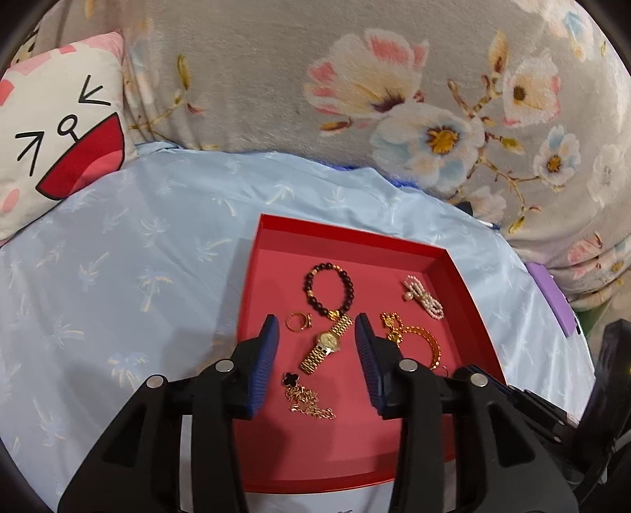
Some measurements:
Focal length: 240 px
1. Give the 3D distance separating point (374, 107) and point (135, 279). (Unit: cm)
42.1 cm.
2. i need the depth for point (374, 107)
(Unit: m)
0.345 m.
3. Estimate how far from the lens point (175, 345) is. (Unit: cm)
16.9 cm.
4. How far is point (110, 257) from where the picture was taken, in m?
0.202 m.
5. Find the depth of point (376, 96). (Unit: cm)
32.7 cm.
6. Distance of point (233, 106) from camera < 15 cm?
No.
